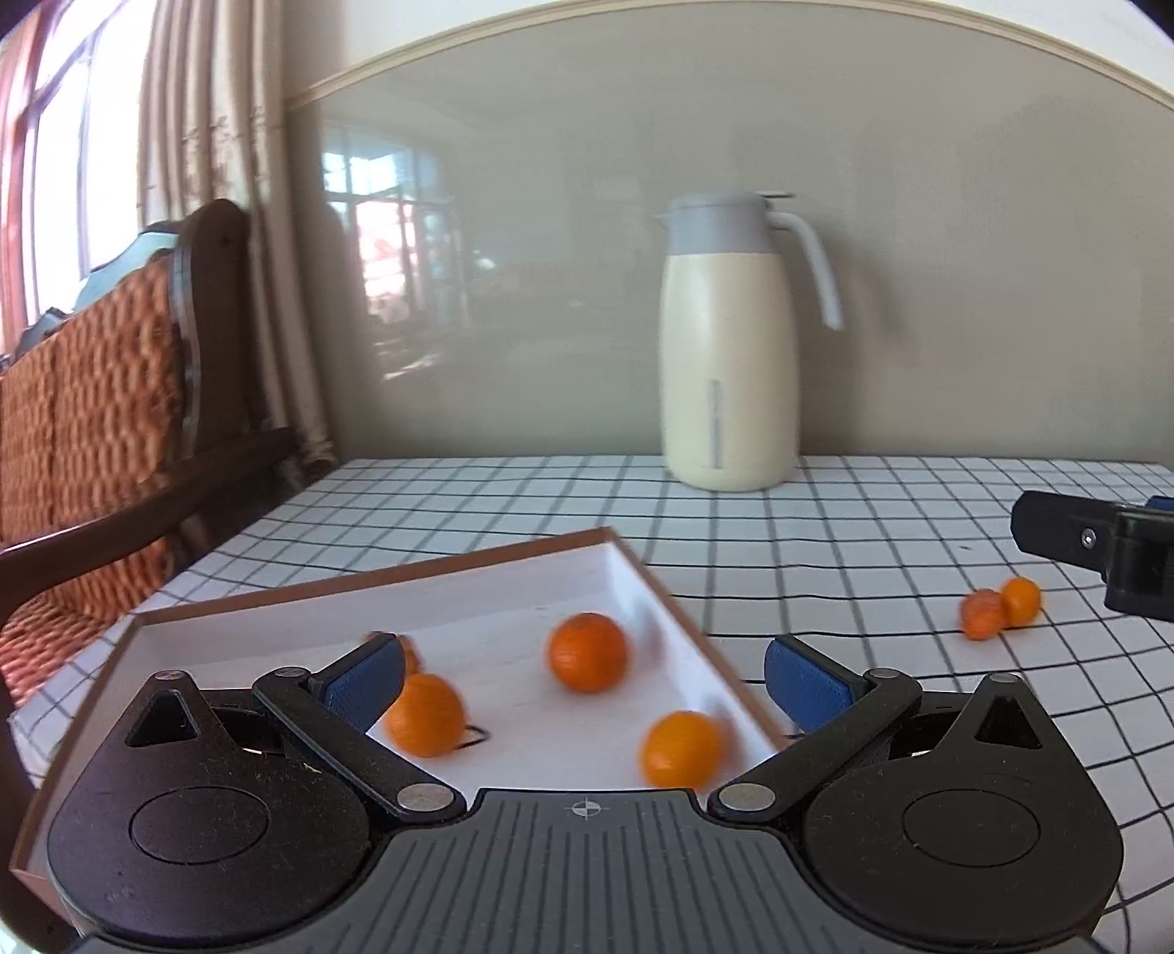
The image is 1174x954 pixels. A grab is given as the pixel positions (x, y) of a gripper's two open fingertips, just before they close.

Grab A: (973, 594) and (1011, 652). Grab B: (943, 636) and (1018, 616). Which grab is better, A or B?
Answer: A

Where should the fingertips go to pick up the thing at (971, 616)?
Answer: [[948, 630], [1044, 611]]

